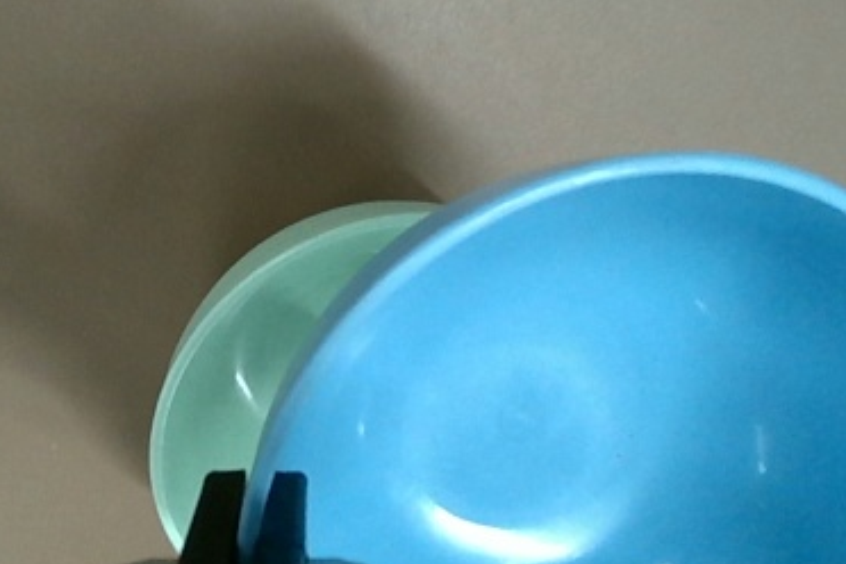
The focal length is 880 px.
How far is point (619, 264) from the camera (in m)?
0.18
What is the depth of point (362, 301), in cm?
13.9
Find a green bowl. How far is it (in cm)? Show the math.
Location: (258, 351)
Edges: (152, 488), (354, 204)
Span in the image = sqrt((354 - 152)**2 + (488 - 204)**2) = 349 px
True span ~ 9.8 cm
Depth = focal length * true span / span in the image = 880 * 9.8 / 349 = 24.7 cm
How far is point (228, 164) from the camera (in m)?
0.26
